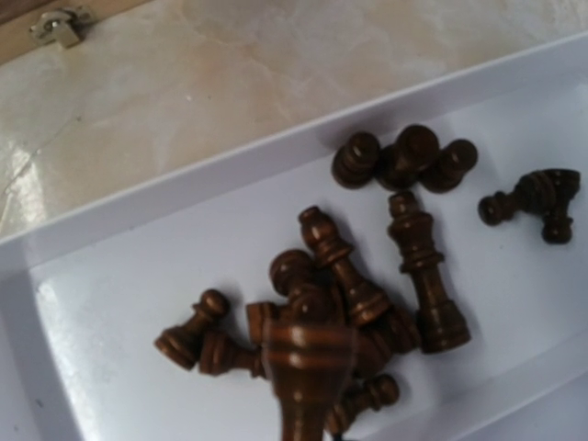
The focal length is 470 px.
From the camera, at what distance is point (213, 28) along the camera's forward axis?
0.590ft

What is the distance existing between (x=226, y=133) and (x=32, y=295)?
0.310 feet

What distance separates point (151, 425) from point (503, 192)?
0.496 ft

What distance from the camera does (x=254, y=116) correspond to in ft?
0.570

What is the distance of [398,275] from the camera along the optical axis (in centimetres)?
16.3

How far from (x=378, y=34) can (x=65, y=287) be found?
15.5 centimetres

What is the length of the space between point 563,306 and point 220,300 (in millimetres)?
127

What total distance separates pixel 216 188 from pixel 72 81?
0.261 feet

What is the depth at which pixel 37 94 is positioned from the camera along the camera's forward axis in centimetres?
17.4

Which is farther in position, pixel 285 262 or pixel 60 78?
pixel 60 78

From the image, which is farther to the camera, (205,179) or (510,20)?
(510,20)

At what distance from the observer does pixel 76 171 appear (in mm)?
169

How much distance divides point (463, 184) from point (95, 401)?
0.513 feet

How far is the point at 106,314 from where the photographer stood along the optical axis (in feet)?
0.523

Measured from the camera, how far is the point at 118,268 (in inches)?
6.40

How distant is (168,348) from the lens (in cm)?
14.4

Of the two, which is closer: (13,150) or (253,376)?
(253,376)

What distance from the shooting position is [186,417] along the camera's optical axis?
0.154 m

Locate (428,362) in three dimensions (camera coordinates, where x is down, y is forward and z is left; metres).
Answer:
(0.050, 0.158, -0.049)

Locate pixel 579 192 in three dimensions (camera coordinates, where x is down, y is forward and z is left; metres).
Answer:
(-0.011, 0.169, -0.115)

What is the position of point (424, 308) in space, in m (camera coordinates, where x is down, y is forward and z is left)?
(0.029, 0.150, -0.045)
